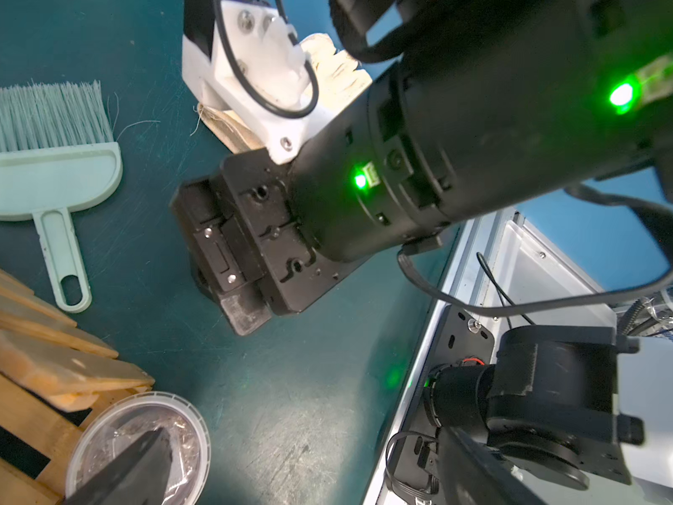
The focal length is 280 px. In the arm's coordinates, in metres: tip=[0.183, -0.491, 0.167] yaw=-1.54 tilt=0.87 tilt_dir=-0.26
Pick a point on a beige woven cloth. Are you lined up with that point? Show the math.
Beige woven cloth: at (344, 81)
Going straight down, the gripper lands at: (242, 407)
Gap right in the picture: about 0.094 m
Gap up in the picture: about 0.345 m
Picture right, in the arm's axes = (cos(yaw), sin(yaw)) = (cos(-1.54), sin(-1.54)) = (0.031, -1.000)
Picture up, in the arm's axes = (-sin(yaw), cos(yaw)) = (1.000, 0.031)
Move = gap right * picture right + gap up * picture up = 0.094 * (0.031, -1.000) + 0.345 * (1.000, 0.031) = (0.348, -0.083) m
Target = tip + move = (0.183, -0.491) + (0.348, -0.083) = (0.531, -0.574) m
Length of the move = sqrt(0.348^2 + (-0.083)^2) = 0.358 m
Lined up (within 0.02 m)? 0.358 >= 0.02, so no
